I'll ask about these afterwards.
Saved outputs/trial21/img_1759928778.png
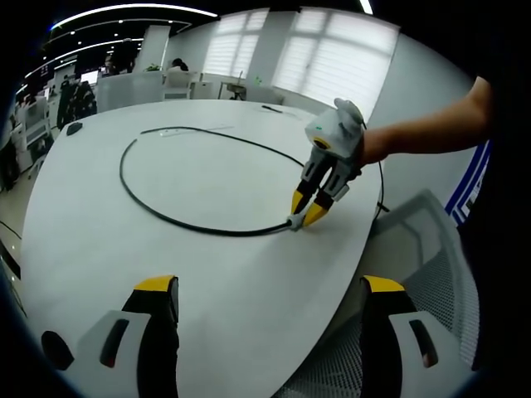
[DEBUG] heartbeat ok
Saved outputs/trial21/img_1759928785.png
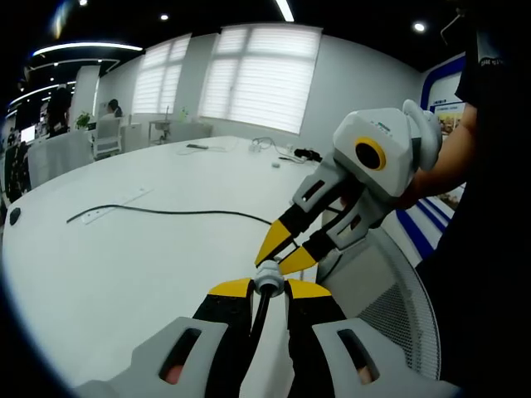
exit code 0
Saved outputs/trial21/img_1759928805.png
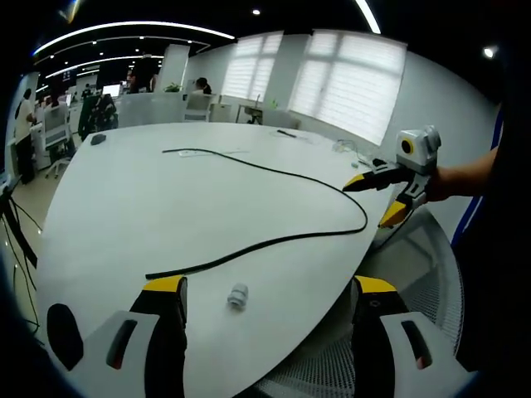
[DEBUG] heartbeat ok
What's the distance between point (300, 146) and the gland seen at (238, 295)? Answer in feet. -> roughly 3.5 feet
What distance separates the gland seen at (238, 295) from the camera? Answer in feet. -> roughly 0.6 feet
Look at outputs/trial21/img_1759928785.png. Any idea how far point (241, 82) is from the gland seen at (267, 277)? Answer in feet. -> roughly 9.6 feet
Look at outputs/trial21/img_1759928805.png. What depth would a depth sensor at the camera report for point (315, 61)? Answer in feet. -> roughly 7.5 feet
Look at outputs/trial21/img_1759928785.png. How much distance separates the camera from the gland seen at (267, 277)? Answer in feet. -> roughly 0.4 feet
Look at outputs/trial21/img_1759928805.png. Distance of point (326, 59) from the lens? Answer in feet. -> roughly 7.0 feet
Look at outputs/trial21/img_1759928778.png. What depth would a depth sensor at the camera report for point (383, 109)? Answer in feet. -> roughly 5.7 feet
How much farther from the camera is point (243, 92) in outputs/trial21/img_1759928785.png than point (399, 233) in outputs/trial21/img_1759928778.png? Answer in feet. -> 6.7 feet
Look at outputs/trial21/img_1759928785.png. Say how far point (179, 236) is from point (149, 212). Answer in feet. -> roughly 0.5 feet
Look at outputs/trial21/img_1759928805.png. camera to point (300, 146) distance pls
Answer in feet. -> roughly 3.6 feet
